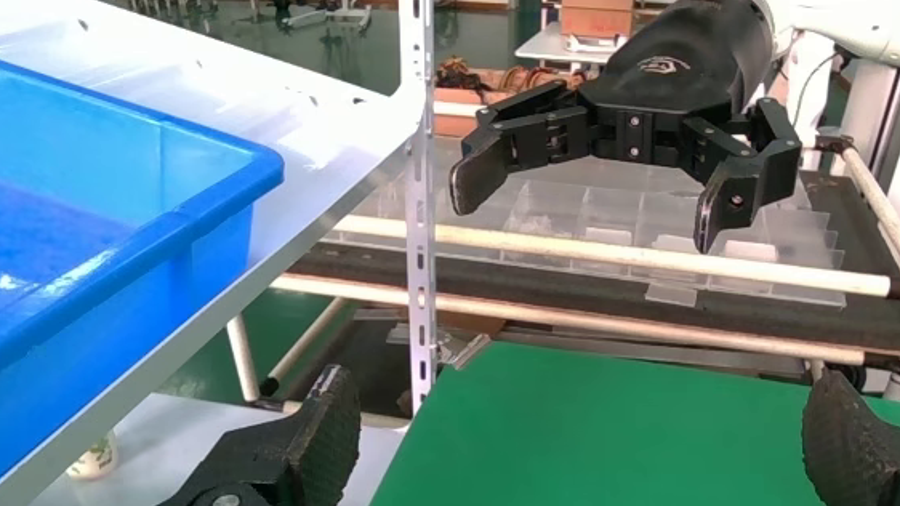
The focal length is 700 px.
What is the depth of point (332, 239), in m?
1.11
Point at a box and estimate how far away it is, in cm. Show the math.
Location: (594, 0)
Edges: (562, 7), (633, 9)
Apparent span = sqrt((633 - 562)^2 + (9 - 7)^2) = 71 px
Actual span: about 35.0 cm
Distance = focal length * actual span / apparent span = 700 * 35.0 / 71 = 345.1 cm
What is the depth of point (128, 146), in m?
0.37
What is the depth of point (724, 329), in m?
0.98
